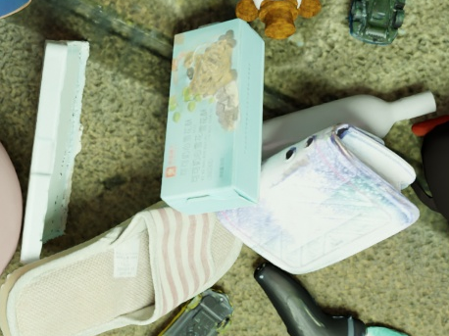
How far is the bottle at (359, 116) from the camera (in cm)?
87.7
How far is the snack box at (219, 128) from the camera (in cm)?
82.2
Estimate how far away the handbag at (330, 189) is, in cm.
83.4
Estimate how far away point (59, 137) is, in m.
0.81
